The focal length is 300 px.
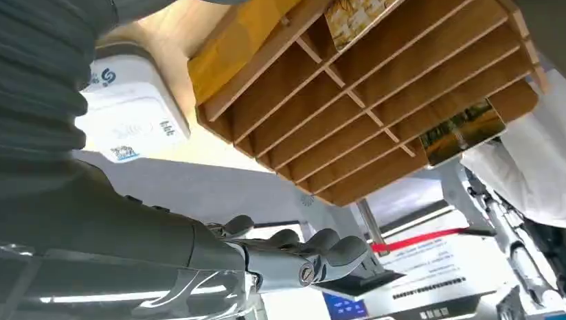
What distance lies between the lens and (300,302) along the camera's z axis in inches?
138.41

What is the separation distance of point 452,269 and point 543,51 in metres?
7.82

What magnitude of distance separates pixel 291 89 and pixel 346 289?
1.22m

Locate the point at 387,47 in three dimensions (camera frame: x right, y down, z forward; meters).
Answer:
(0.069, -0.074, 0.193)

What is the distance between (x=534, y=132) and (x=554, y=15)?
595 mm

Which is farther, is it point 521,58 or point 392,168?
point 392,168

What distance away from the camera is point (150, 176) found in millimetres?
1954

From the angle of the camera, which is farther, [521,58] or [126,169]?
[126,169]

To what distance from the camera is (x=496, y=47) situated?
0.19 m

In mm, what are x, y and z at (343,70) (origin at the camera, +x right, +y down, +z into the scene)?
(43, -65, 213)

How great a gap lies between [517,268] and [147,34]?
2.05 metres

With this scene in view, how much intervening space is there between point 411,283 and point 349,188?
8.24 m

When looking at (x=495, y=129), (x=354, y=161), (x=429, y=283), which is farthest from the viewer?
(x=429, y=283)

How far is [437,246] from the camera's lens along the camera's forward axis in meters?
6.95

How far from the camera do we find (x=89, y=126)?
0.26m

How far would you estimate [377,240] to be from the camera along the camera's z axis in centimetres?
187.4

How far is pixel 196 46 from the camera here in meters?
0.25

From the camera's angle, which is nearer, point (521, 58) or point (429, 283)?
point (521, 58)

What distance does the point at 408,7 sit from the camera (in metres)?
0.19

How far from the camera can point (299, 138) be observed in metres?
0.26

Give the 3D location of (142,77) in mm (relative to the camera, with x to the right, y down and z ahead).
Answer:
(-110, -64, 233)

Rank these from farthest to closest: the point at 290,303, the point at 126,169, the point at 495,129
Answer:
the point at 290,303 > the point at 126,169 > the point at 495,129

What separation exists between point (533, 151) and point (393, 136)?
29.37 inches
